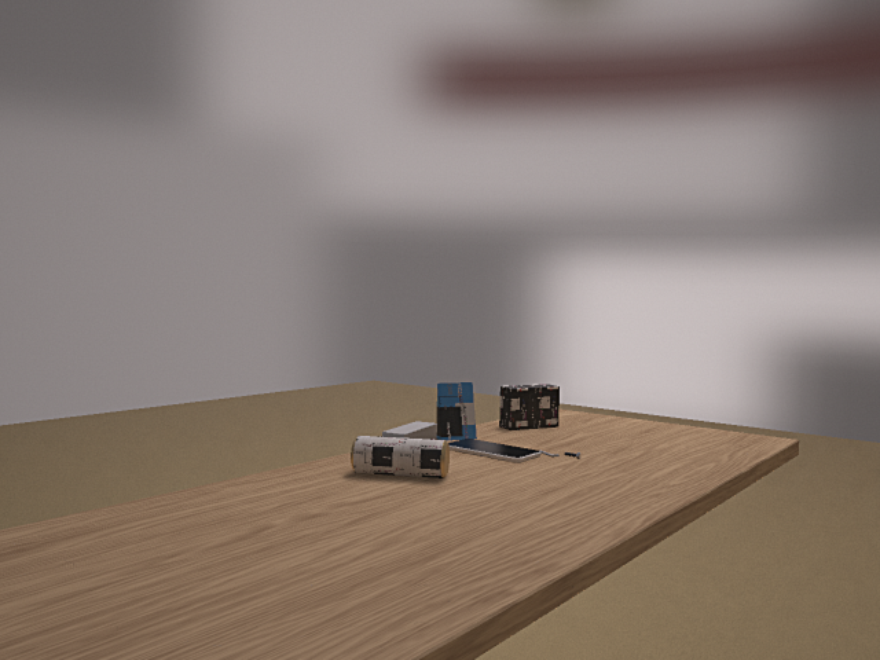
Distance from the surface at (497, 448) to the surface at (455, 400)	6 in
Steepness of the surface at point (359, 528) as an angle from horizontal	0°
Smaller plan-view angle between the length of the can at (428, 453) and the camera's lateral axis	10°
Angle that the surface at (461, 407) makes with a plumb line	14°
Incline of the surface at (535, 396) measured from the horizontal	90°
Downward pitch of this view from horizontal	3°
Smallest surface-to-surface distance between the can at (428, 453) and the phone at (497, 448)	5 in
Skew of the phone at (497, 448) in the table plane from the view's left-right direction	39°
